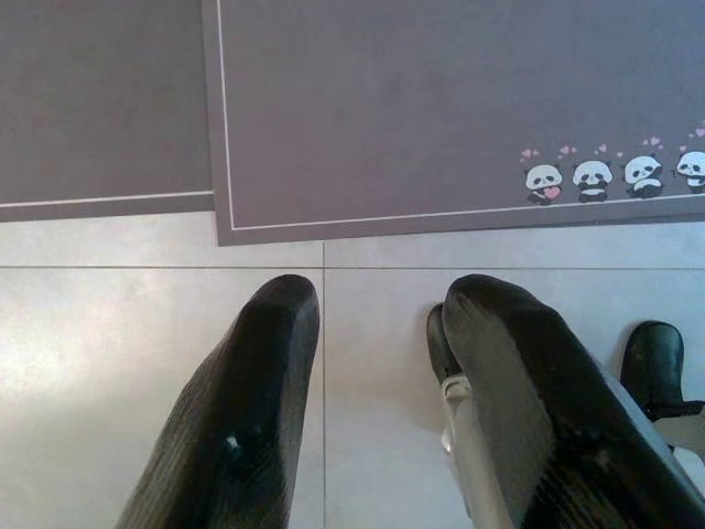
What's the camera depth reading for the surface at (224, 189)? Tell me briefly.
Estimated at 25.9 inches.
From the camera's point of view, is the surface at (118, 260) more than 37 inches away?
No
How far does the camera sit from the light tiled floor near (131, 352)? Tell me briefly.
Estimated at 27.3 inches.
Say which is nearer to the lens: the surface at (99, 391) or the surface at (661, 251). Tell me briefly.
The surface at (661, 251).
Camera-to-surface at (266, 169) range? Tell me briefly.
Around 25.6 inches.
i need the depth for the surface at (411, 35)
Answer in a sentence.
Its depth is about 24.5 inches.
